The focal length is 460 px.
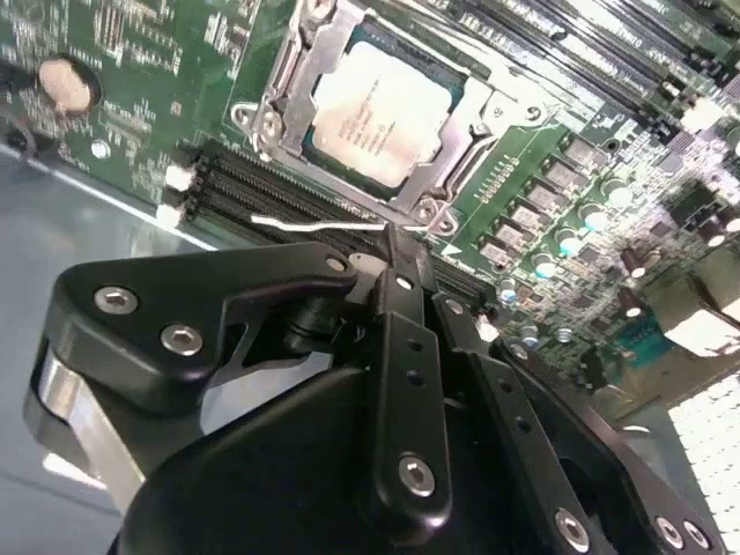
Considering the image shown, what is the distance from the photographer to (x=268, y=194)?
19.9 cm

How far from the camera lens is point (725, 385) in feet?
0.582

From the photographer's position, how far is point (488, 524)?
7.0cm

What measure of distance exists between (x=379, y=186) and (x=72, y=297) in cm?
13.4

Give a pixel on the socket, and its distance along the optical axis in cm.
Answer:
(382, 115), 16.5 cm

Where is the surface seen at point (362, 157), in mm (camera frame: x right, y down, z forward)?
(-2, -45, 177)

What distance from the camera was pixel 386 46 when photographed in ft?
0.502

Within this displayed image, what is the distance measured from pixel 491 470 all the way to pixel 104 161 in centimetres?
20.6

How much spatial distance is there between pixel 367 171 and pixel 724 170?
132 millimetres

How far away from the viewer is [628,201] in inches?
6.75

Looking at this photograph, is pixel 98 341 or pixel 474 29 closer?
pixel 98 341

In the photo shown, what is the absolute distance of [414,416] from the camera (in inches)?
2.92

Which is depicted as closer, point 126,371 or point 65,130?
point 126,371

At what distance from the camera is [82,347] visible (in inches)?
2.64

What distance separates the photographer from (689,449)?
17.6cm

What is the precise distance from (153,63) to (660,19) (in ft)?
0.578

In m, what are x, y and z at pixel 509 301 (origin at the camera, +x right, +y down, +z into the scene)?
(0.065, 0.012, 0.211)

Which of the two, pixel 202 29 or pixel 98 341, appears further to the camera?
pixel 202 29
